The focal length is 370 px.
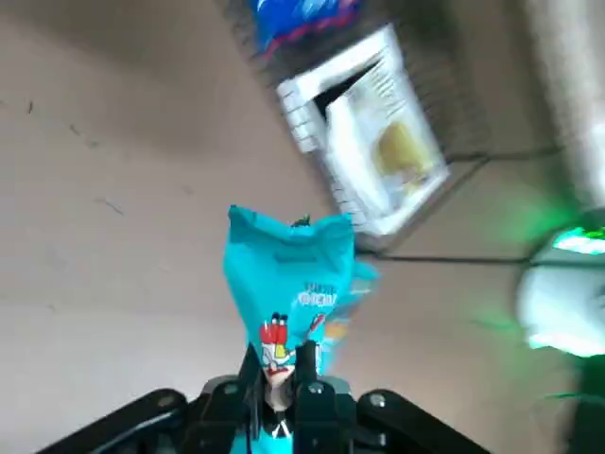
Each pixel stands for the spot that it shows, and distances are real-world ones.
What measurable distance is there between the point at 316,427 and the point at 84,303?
0.258 metres

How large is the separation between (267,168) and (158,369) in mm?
198

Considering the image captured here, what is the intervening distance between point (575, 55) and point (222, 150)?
247 mm

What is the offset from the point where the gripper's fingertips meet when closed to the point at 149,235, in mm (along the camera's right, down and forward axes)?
(-115, -49, 137)

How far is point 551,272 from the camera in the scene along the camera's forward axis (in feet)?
1.722

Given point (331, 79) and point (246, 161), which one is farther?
point (246, 161)

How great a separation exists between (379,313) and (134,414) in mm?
354

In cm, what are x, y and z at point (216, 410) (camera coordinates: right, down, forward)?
(-2.3, 4.9, 9.7)

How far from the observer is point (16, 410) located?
266 millimetres

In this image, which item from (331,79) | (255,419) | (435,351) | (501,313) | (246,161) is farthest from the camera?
(501,313)

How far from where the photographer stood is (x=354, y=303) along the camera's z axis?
0.402 m

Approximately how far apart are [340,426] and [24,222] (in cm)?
27.0

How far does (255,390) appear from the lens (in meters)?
0.117

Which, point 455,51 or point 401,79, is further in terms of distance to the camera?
point 455,51

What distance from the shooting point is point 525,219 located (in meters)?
0.533

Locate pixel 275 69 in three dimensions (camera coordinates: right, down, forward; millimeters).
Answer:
(-25, -139, 319)

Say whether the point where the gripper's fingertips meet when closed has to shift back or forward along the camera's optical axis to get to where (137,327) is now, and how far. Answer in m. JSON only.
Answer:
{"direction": "forward", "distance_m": 0.142}

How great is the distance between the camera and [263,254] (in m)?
0.140

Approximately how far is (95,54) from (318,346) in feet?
0.852

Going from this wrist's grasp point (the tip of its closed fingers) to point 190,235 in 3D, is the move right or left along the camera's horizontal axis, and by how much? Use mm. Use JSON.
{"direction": "left", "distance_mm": 87}

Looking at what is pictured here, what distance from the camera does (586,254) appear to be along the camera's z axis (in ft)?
1.711

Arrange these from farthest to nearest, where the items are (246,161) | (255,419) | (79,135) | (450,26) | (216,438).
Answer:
(450,26) → (246,161) → (79,135) → (255,419) → (216,438)

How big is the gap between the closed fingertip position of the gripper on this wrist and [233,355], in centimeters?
20.4

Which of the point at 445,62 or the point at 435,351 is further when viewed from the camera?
the point at 435,351

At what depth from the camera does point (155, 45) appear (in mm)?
278

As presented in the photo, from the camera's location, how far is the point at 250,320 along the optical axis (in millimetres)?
135

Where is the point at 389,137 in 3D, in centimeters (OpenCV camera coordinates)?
(7.6, -8.0, 32.3)
